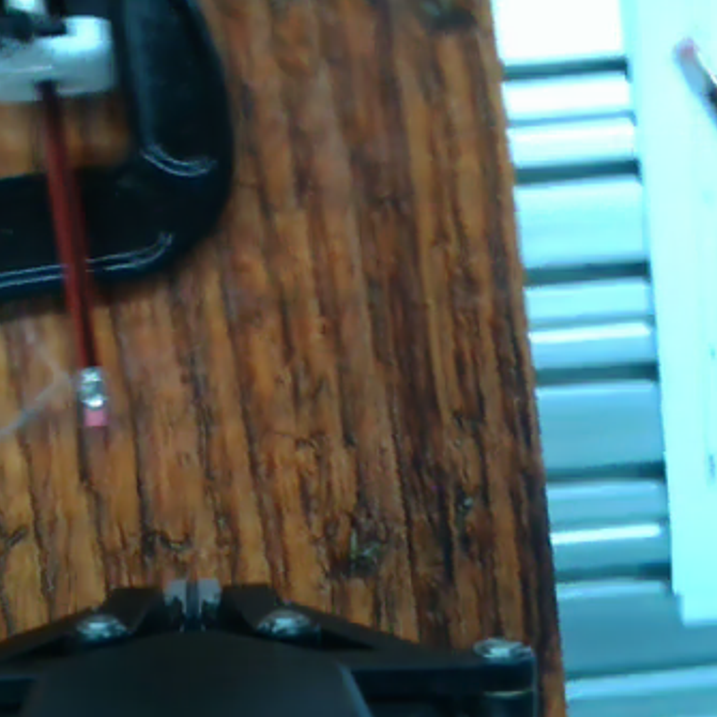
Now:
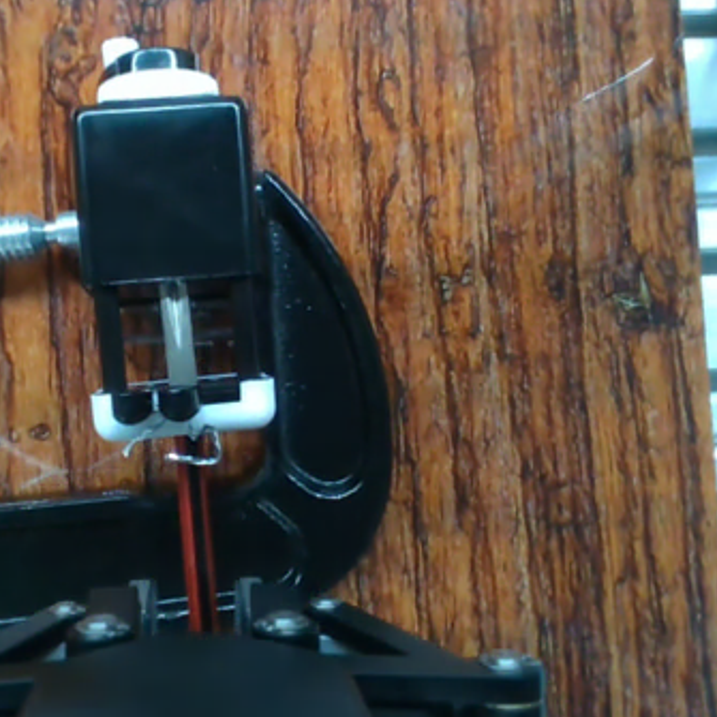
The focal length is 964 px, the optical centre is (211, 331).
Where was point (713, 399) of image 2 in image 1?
[507, 89]
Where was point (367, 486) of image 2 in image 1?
[217, 167]
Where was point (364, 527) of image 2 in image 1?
[219, 203]
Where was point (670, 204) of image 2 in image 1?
out of view
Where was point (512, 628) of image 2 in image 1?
[346, 286]
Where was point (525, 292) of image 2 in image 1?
[346, 3]
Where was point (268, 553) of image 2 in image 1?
[135, 223]
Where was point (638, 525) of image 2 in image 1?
[448, 199]
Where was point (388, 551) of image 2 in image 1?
[241, 227]
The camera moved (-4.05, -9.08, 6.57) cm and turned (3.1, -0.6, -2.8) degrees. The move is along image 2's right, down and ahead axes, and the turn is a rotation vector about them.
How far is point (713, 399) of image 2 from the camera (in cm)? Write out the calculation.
In image 1: (507, 89)
Lens distortion: small
Corrected for the turn = (507, 89) rotated by (-3.1, 0.6, 2.8) degrees = (525, 158)
Shift in y = 158 - 399 = -241 px
Pixels from centre = 158 - 331 = -173 px
Depth = (focal length * move down - pixels from centre * move ahead) / shift = (964 * (-9.08) - (-173) * 6.57) / (-241) = (-8753.12 - (-1136.61)) / (-241) = -7616.51 / (-241) = 31.6 cm
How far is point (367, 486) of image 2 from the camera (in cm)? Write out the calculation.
In image 1: (217, 167)
Lens distortion: small
Corrected for the turn = (217, 167) rotated by (-3.1, 0.6, 2.8) degrees = (234, 221)
Shift in y = 221 - 486 = -265 px
Pixels from centre = 221 - 331 = -110 px
Depth = (focal length * move down - pixels from centre * move ahead) / shift = (964 * (-9.08) - (-110) * 6.57) / (-265) = (-8753.12 - (-722.7)) / (-265) = -8030.42 / (-265) = 30.3 cm
